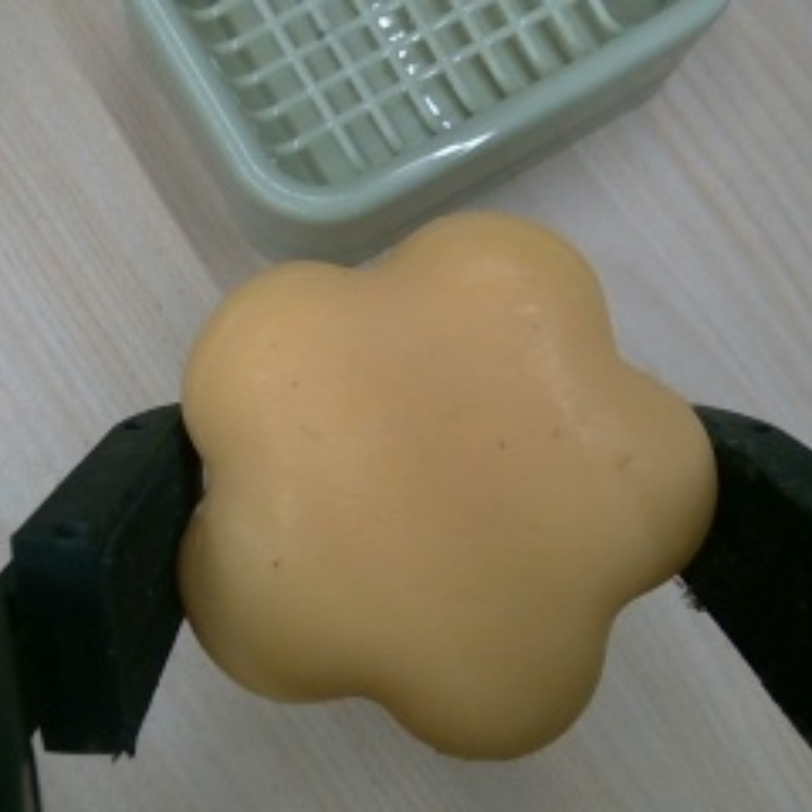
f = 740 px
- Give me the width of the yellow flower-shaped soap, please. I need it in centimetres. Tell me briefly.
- Approximately 5.5 centimetres.
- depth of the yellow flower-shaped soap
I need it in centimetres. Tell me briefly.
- Close to 7.5 centimetres.
